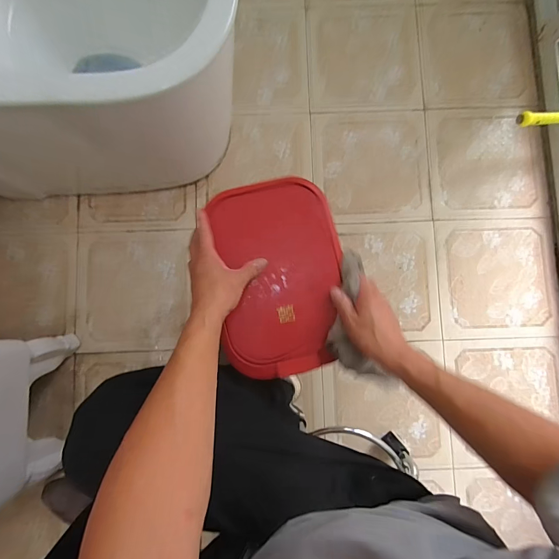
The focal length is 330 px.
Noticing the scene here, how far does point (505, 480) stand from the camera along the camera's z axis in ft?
1.208

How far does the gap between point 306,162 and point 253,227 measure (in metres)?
0.436

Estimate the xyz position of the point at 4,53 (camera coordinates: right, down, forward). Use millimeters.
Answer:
(-448, -368, 544)

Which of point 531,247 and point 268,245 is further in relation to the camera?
point 531,247

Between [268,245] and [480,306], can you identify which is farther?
[480,306]

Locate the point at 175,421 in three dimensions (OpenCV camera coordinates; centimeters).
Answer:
(-9.6, 13.1, 30.8)

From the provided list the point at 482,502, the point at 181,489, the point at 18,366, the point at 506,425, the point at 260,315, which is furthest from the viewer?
the point at 482,502

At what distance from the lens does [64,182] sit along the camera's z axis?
0.826 metres

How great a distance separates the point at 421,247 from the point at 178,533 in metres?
0.783

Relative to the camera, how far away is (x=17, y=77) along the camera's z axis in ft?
1.849

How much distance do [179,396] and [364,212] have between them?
2.242 feet

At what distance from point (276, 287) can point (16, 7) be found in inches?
25.09

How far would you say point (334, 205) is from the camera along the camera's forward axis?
0.862 meters

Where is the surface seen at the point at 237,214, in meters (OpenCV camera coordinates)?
(-0.063, -0.099, 0.509)

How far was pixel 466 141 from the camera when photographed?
874 mm

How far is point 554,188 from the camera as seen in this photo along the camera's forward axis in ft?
2.699

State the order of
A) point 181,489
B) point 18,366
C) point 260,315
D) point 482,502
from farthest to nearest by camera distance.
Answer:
point 482,502 > point 18,366 > point 260,315 > point 181,489

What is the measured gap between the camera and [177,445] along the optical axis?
294mm

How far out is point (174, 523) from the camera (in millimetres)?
261

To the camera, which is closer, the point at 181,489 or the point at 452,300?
the point at 181,489

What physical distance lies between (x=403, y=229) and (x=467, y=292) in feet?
0.737

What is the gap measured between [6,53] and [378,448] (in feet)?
3.364

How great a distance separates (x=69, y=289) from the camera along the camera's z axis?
0.833m
